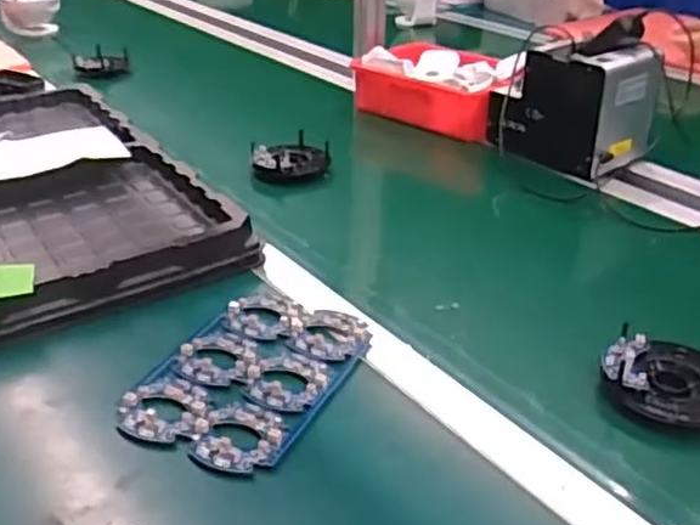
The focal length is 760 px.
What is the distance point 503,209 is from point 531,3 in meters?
0.886

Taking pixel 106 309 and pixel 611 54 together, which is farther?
pixel 611 54

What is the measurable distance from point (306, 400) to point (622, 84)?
586mm

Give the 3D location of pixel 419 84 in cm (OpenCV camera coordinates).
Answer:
(10.2, -26.0, 110.7)

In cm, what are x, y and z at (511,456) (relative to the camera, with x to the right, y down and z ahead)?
(11.3, 13.6, 53.9)

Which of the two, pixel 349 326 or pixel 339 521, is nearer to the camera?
pixel 339 521

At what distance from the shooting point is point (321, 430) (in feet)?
1.804

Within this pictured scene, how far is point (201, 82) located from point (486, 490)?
1069 mm

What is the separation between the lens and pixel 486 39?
1972 millimetres

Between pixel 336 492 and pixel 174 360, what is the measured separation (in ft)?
0.626

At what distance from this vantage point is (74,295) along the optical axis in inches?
26.23

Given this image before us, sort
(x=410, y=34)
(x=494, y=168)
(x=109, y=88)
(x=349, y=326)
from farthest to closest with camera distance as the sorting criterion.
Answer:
1. (x=410, y=34)
2. (x=109, y=88)
3. (x=494, y=168)
4. (x=349, y=326)

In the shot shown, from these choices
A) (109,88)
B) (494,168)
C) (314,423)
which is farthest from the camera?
(109,88)

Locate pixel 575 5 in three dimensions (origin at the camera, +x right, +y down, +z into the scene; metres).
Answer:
(0.534, -0.609, 1.792)

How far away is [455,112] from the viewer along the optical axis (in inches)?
42.36

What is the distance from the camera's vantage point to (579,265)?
1025mm

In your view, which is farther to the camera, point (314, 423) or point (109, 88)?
point (109, 88)

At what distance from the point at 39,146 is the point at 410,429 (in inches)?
26.88

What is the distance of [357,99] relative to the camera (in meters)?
1.191

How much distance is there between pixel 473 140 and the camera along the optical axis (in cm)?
106.7

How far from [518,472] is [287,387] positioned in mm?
182

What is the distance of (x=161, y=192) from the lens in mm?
873

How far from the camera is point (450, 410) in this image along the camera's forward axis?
0.586 m
